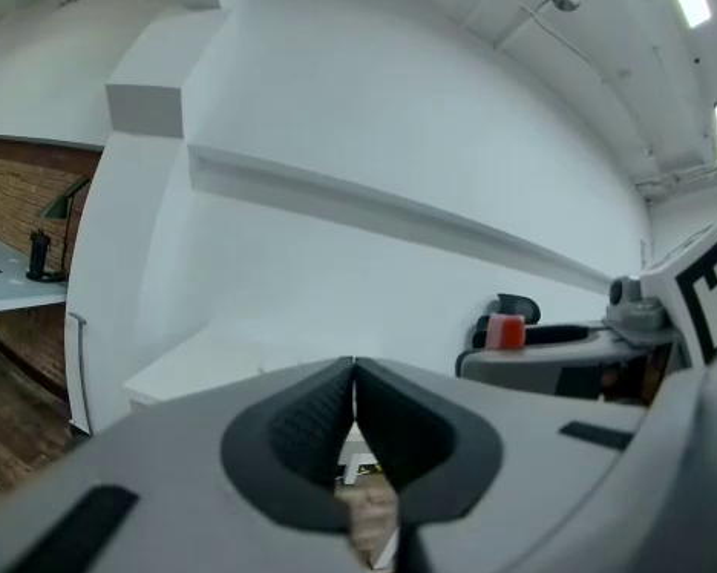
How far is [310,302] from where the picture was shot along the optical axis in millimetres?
1020

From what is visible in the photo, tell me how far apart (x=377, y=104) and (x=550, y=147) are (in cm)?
142.4

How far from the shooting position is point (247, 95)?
2.358ft

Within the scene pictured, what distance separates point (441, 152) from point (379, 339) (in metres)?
0.972

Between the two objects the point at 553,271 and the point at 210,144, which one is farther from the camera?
the point at 553,271

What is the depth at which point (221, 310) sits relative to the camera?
0.923 m

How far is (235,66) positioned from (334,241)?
960 millimetres

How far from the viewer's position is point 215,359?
62.9 centimetres

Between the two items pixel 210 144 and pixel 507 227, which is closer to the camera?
pixel 210 144

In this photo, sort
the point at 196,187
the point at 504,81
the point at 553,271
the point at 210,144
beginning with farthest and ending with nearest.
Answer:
1. the point at 553,271
2. the point at 504,81
3. the point at 196,187
4. the point at 210,144

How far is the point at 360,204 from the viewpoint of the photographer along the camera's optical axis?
1040 millimetres

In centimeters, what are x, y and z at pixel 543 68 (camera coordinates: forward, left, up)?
(110.6, -163.0, 179.3)

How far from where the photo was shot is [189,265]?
86.9 centimetres

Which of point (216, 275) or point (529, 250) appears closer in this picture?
point (216, 275)

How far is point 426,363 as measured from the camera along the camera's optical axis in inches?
47.65

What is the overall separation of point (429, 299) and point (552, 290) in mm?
1141

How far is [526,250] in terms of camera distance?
4.417 feet

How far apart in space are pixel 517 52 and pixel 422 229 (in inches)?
72.98

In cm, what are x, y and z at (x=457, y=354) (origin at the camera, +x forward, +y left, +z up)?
(126.0, -55.4, -39.9)

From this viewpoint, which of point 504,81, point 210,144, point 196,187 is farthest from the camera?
point 504,81

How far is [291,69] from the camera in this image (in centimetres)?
74.9

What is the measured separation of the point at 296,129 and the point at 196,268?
2.403 feet

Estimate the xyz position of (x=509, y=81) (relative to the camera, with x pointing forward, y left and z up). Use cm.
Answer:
(110.0, -113.6, 145.1)
